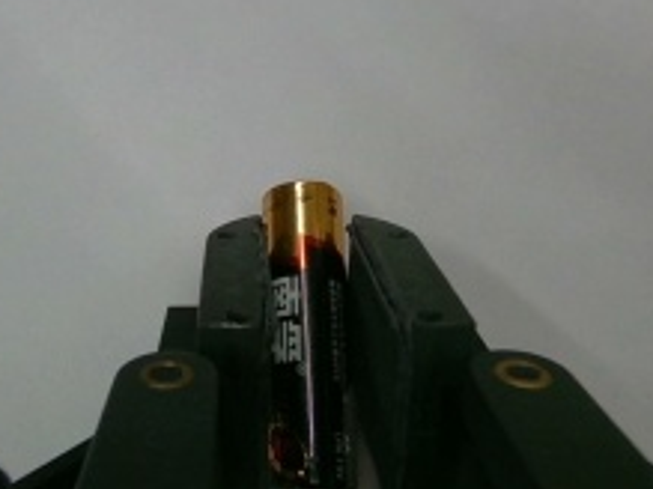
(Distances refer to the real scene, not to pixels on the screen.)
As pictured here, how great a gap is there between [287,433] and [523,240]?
0.196ft

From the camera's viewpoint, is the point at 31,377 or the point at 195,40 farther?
the point at 195,40

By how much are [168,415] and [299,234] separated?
3.9 cm

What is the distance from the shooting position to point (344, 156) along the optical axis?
12.7 centimetres

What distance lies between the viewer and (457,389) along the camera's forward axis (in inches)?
2.92

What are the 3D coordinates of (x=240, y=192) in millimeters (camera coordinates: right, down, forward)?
(-17, -10, 123)

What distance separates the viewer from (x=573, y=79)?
0.135 metres

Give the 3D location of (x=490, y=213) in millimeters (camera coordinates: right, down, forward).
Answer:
(29, -6, 122)

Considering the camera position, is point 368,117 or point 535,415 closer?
point 535,415

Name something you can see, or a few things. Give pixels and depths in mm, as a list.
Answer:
- black AA battery (305,368): 86 mm

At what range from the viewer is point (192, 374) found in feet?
0.221

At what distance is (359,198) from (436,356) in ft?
0.180

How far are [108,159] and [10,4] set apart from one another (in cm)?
5.3

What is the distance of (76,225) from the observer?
120 millimetres

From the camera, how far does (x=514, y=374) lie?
0.072 m

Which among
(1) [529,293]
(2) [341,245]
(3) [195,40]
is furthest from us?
(3) [195,40]

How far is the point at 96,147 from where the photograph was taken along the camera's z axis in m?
0.127

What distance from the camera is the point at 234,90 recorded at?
133mm
